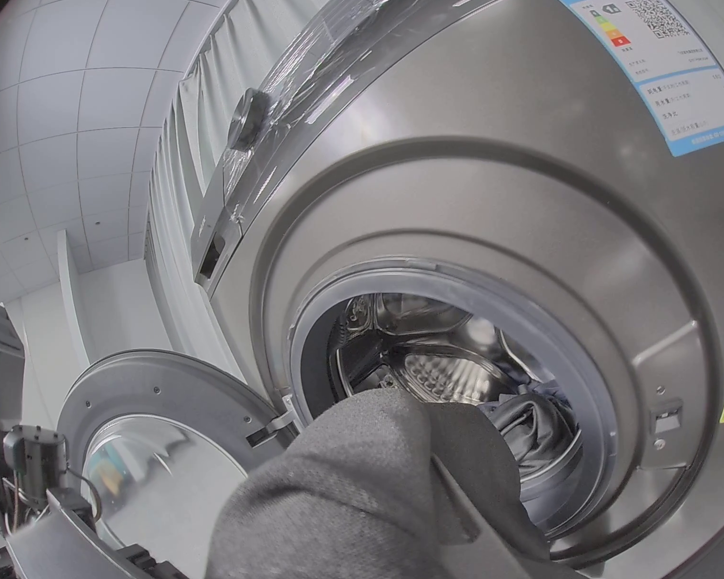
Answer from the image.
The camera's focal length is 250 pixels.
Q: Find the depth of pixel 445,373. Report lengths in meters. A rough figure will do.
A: Around 0.49 meters
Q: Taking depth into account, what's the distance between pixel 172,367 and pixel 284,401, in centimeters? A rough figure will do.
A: Around 16 centimeters
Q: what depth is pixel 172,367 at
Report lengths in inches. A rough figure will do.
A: Around 11 inches
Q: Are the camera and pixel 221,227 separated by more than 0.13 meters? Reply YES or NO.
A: YES
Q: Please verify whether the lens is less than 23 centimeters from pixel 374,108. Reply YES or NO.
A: YES
